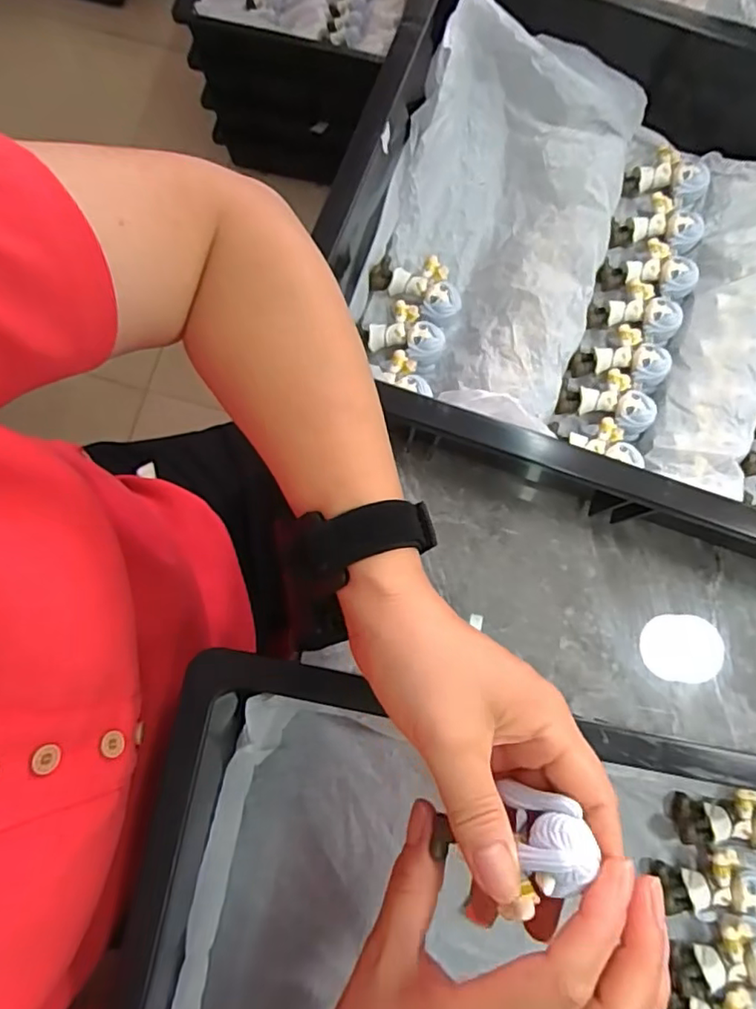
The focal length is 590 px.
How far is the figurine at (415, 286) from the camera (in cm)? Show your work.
Edges: (373, 267), (460, 308)
True size ≈ 6.6 cm
Size in pixels = √((460 − 373)² + (308 − 267)²) = 96 px
Depth = focal length × true size / size in pixels = 590 × 6.6 / 96 = 40.6 cm
